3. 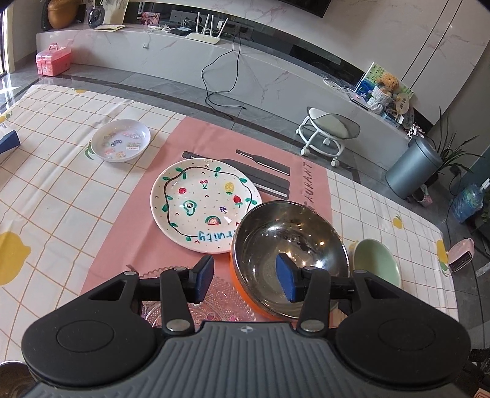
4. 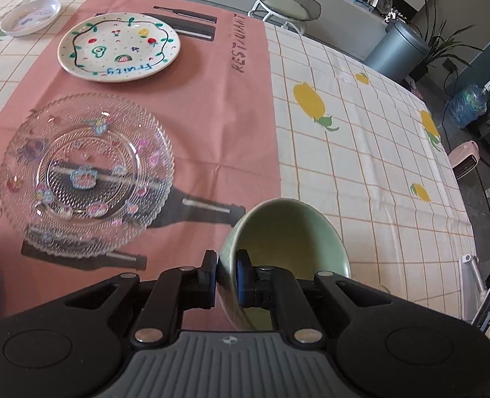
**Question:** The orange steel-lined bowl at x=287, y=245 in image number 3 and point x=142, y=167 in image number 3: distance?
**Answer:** Somewhere around 22.4 centimetres.

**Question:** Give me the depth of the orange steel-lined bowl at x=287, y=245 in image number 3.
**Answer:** Around 23.9 centimetres.

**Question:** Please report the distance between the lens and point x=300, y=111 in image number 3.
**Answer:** Around 127.2 centimetres.

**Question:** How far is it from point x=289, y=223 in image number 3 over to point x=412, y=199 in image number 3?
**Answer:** I get 159.5 centimetres.

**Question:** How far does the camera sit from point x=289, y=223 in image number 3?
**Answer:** Close to 24.0 centimetres.

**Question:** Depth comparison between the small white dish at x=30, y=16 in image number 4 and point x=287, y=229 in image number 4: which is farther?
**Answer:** The small white dish at x=30, y=16 in image number 4 is deeper.

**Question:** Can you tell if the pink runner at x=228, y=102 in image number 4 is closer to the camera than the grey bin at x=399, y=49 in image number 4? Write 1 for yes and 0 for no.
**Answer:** 1

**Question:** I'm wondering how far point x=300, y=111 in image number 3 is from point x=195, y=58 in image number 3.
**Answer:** It comes to 70.9 centimetres.

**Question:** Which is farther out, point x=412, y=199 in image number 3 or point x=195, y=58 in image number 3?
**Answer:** Probably point x=412, y=199 in image number 3.

